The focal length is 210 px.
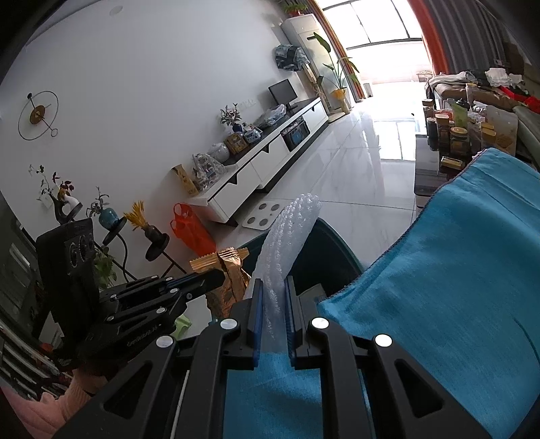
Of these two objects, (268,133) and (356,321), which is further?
(268,133)

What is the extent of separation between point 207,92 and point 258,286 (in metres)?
2.086

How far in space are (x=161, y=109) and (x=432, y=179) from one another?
74.11 inches

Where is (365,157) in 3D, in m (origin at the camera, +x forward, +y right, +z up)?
(1.573, 0.809, 0.662)

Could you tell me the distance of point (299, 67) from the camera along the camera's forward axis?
7.059 ft

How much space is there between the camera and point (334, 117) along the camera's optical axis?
8.112 ft

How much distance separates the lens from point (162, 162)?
143.3cm

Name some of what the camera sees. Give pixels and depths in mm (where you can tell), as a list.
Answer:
- blue towel (438, 286): 108 mm
- wrapper (229, 270): 188 mm
- white foam net sleeve (287, 233)

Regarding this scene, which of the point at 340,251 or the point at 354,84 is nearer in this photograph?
the point at 340,251

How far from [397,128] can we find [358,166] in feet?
2.868

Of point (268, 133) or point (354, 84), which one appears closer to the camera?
point (268, 133)

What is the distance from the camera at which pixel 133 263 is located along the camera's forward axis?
134.8 centimetres

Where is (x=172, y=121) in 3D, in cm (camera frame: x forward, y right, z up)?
(141.3, -83.9, 95.5)

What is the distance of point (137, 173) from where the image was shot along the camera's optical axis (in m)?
1.311

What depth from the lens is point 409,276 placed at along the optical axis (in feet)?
0.411

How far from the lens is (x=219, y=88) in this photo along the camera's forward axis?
163.5 centimetres

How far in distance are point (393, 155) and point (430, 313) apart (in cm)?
176.0

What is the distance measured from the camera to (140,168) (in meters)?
1.319
